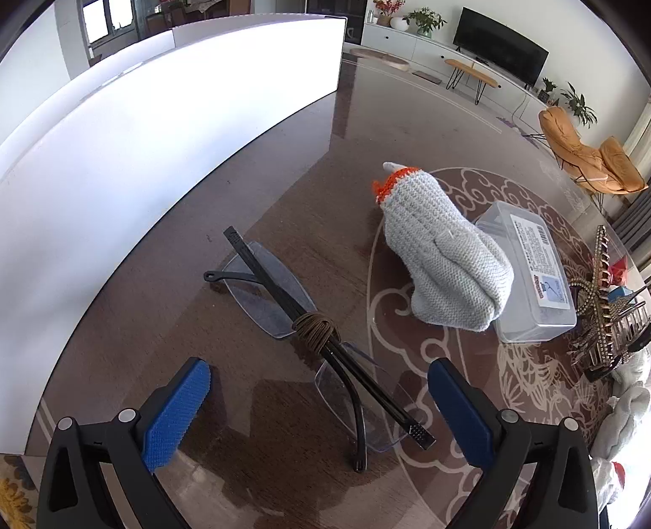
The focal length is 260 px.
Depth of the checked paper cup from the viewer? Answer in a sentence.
I can't answer that: there isn't a checked paper cup in the photo.
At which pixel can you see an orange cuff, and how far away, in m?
<389, 183>, 0.113 metres
